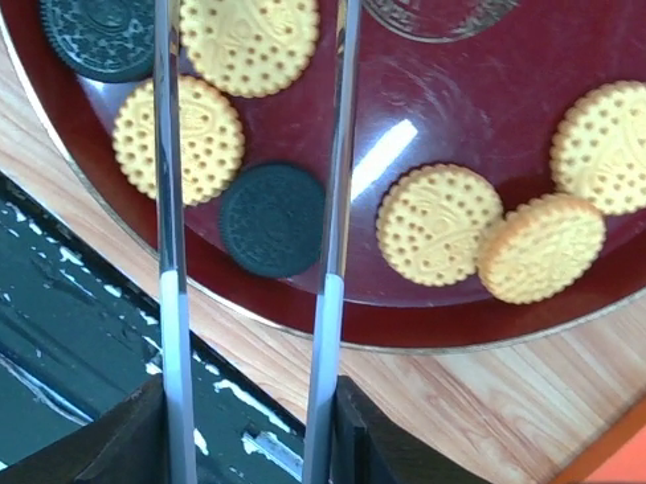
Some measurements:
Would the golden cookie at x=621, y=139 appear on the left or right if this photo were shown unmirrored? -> Right.
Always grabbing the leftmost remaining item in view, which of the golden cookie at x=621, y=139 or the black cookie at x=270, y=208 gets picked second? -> The golden cookie.
